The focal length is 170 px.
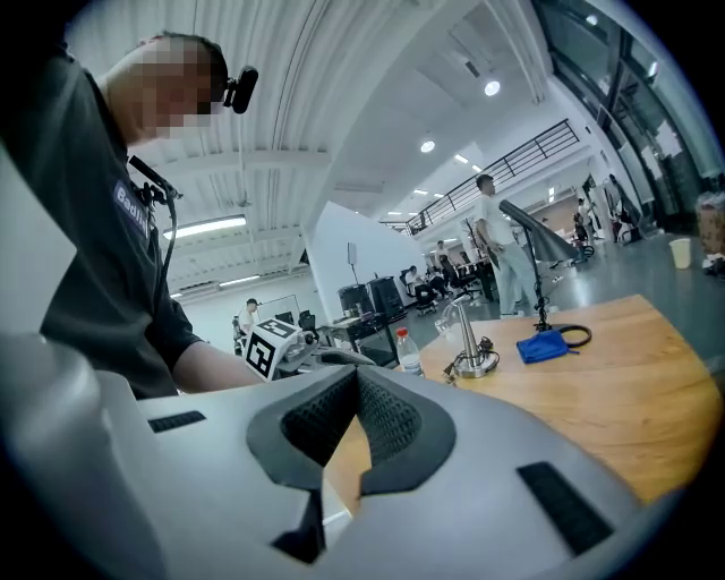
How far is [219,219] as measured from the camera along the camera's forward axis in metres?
1.795

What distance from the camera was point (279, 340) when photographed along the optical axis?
0.690 feet

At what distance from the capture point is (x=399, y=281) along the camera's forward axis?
412.4 centimetres

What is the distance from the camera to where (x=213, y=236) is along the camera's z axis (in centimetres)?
253.3

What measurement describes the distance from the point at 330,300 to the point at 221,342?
3316mm

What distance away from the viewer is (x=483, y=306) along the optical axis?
261.0 centimetres

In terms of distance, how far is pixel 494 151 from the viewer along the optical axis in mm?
3487

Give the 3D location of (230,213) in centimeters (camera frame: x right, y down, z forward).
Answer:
(-207.7, -116.0, 218.1)

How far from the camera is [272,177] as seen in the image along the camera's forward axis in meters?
1.893

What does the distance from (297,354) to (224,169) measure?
7.009 feet

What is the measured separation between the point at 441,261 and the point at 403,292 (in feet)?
3.819

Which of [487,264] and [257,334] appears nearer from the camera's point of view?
[257,334]

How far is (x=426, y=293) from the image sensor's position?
3544mm

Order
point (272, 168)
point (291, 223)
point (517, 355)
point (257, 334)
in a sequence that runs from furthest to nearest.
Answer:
point (291, 223) → point (272, 168) → point (517, 355) → point (257, 334)

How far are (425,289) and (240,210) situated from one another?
147.82 inches

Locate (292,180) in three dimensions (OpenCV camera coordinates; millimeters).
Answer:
(-991, -1518, 2111)

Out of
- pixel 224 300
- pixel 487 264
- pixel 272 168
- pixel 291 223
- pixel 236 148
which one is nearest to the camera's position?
pixel 236 148

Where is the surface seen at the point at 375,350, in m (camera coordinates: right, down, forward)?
(0.188, 0.915, 2.372)

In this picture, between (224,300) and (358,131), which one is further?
(224,300)

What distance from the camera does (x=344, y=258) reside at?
3.554 m

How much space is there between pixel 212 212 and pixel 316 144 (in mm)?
1837

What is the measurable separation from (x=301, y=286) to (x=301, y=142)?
3.595 meters

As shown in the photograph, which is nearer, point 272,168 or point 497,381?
point 497,381
